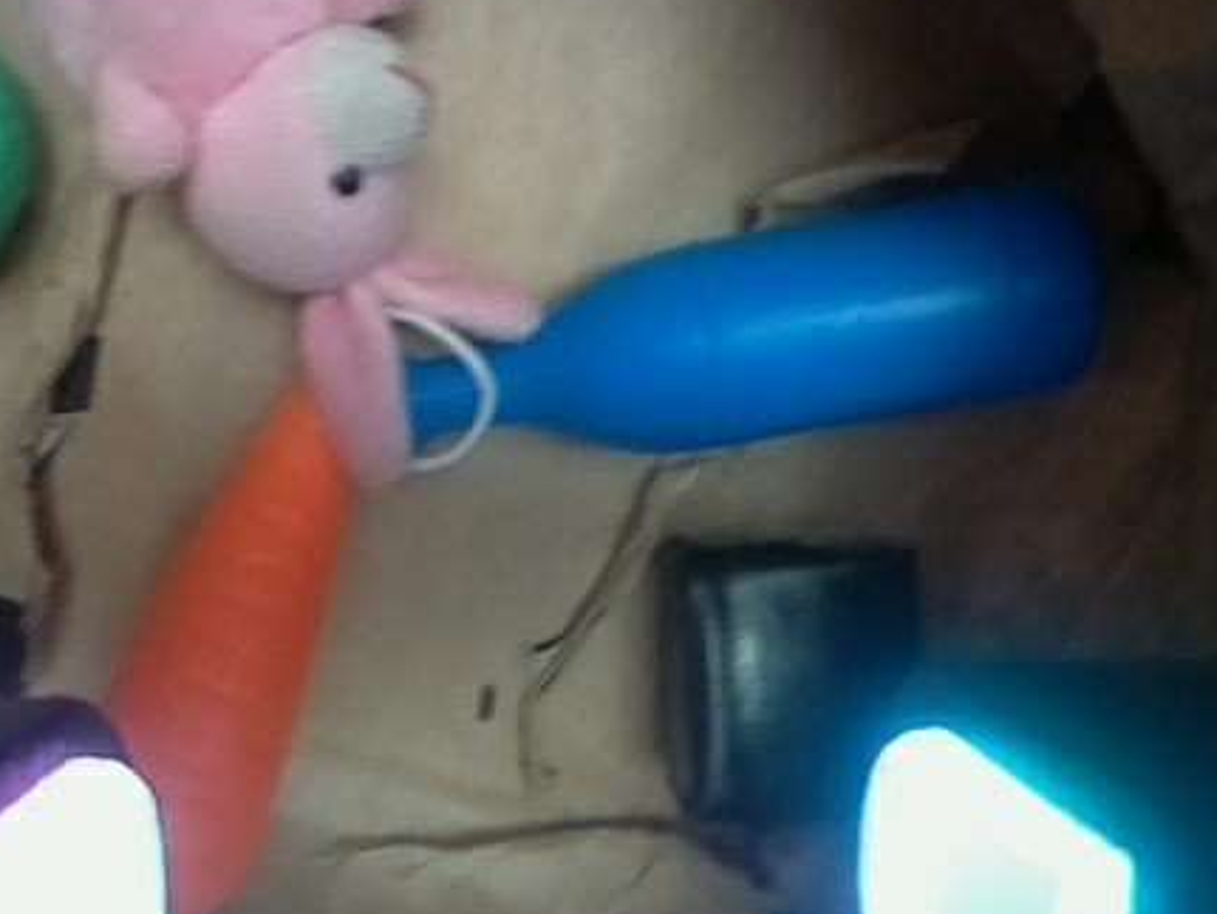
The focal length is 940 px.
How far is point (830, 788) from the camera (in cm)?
15.7
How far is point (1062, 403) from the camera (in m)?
0.166
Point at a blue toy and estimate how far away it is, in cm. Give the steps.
Location: (955, 298)
Opposite edges: (734, 239), (773, 436)
Apparent size = √((773 − 734)² + (436 − 239)²) = 201 px
Real size ≈ 3.1 cm
Depth = focal length × real size / apparent size = 940 × 3.1 / 201 = 14.5 cm
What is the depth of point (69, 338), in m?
0.152
